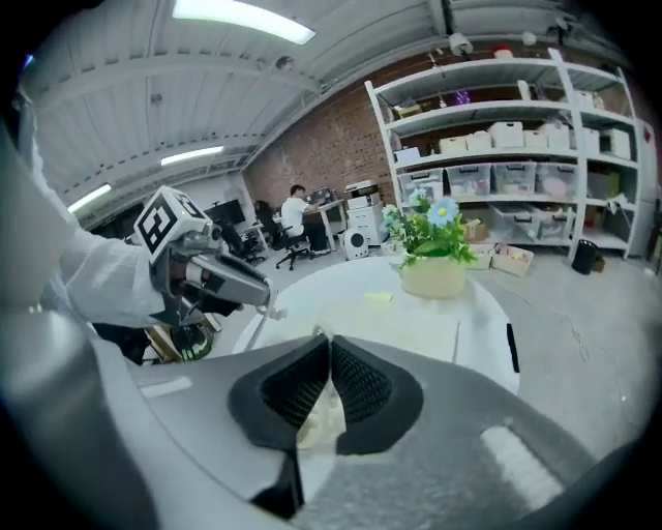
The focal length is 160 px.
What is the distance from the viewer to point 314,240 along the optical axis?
2495 mm

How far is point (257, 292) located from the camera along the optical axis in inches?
6.32

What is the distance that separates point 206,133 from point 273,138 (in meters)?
1.39

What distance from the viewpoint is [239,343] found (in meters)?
0.27

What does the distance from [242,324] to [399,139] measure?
2874 millimetres

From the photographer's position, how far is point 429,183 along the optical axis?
120.0cm

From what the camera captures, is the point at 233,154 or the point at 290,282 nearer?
the point at 290,282

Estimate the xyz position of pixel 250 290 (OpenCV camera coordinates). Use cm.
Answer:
(-8.7, 3.5, 15.8)

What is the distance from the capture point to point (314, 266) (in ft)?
7.29

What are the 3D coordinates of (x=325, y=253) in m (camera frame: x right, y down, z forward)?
(-0.081, -0.083, 2.516)

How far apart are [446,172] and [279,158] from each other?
327.8 cm

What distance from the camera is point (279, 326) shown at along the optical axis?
28.6 cm

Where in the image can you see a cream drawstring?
[318,412]

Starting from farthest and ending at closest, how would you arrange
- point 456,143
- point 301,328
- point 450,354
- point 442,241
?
point 456,143 → point 301,328 → point 442,241 → point 450,354

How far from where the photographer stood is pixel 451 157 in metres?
1.07

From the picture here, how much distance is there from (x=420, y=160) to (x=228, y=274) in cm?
177.0

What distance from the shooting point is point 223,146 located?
228.0 cm

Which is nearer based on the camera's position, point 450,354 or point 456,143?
point 450,354
